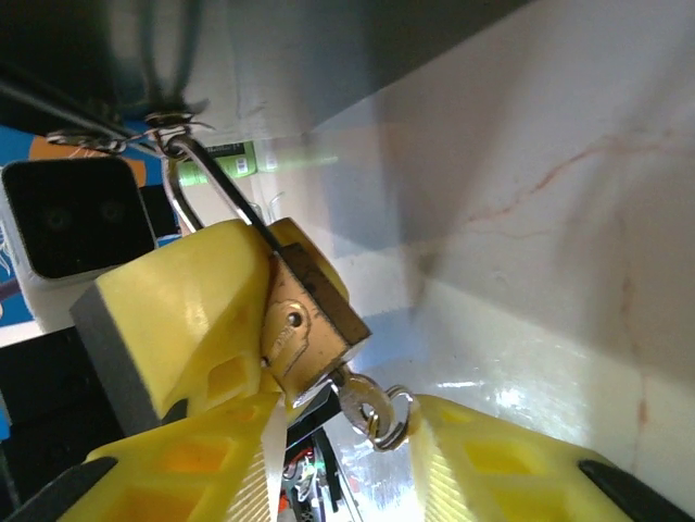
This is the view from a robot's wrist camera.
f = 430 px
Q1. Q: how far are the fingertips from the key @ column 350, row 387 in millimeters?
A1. 7 millimetres.

